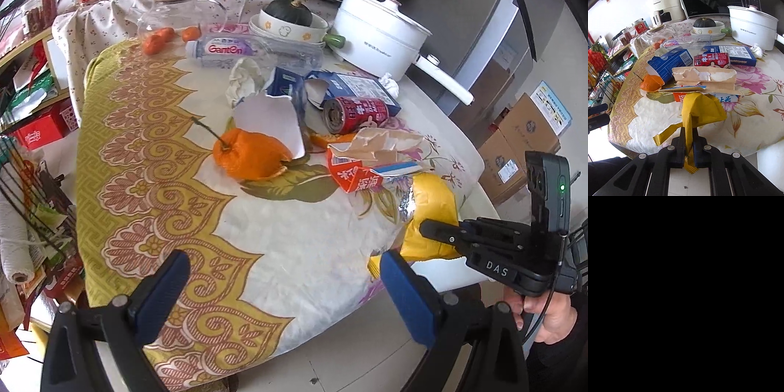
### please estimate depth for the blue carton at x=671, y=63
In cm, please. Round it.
The blue carton at x=671, y=63 sits about 23 centimeters away.

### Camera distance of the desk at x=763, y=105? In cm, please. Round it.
That's 14 centimeters.

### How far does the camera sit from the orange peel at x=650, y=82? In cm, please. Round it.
About 23 centimeters.

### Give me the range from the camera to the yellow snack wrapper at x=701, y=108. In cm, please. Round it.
11 centimeters.

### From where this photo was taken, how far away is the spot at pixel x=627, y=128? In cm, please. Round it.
About 20 centimeters from the camera.

